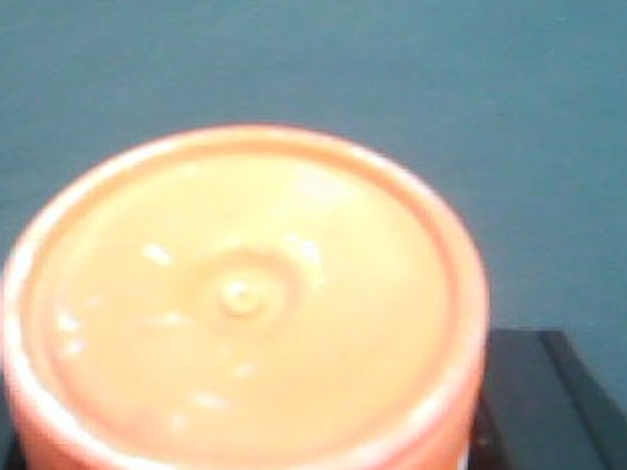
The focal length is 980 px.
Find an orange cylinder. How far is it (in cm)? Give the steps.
Position in the image: (243, 315)
Endpoints: (4, 382), (478, 382)
Size in the image = 478 - 4 = 474 px
Real size ~ 4.3 cm
Depth = focal length * real size / size in the image = 980 * 4.3 / 474 = 8.9 cm
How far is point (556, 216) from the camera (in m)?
0.54
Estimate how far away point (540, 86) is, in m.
0.60
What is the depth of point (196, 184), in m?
0.11
